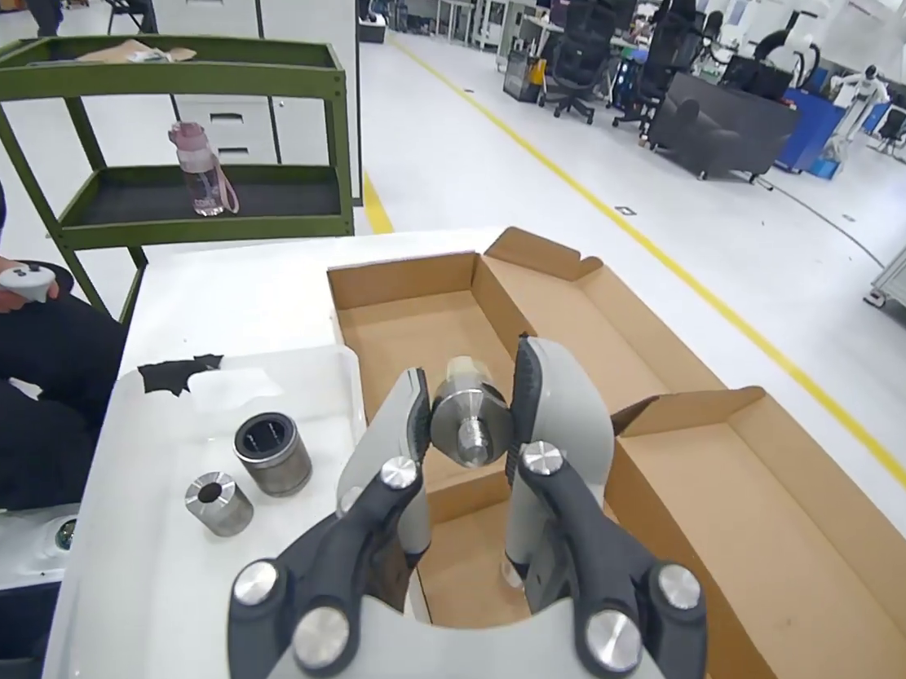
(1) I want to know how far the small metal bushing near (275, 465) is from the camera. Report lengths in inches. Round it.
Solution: Looks like 13 inches.
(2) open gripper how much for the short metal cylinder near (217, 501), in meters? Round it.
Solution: Close to 0.04 meters.
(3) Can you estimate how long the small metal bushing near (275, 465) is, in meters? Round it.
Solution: I'd guess 0.08 meters.
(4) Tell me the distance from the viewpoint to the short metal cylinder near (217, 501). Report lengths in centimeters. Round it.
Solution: Approximately 30 centimeters.
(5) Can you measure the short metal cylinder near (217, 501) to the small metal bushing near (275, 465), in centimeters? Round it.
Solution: ~5 centimeters
